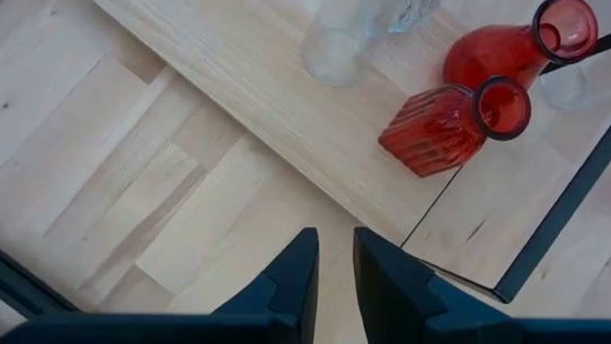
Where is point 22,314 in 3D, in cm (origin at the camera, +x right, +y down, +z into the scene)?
(-23.5, 11.8, 28.9)

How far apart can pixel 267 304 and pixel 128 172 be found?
0.988ft

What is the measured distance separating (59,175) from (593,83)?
543mm

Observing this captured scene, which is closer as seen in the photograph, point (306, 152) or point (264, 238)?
point (306, 152)

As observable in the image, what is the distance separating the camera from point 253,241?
330mm

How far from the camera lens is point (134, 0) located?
11.29 inches

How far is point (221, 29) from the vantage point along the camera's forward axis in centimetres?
29.5

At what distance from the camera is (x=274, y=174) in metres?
0.336

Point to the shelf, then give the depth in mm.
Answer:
[232, 52], 296 mm

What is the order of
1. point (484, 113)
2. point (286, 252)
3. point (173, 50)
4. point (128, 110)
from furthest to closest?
point (128, 110) > point (173, 50) > point (484, 113) > point (286, 252)

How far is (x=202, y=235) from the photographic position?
12.77 inches

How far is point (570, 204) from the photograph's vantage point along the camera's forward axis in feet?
0.586

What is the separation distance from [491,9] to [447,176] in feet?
0.650

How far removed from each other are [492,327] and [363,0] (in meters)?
0.320

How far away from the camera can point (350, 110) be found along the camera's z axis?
1.008ft

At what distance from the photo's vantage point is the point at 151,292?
1.037 ft

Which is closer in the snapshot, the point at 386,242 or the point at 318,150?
the point at 386,242

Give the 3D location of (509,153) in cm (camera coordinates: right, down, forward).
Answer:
(21.0, -1.9, 37.1)

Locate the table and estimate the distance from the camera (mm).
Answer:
(87, 165), 315 mm
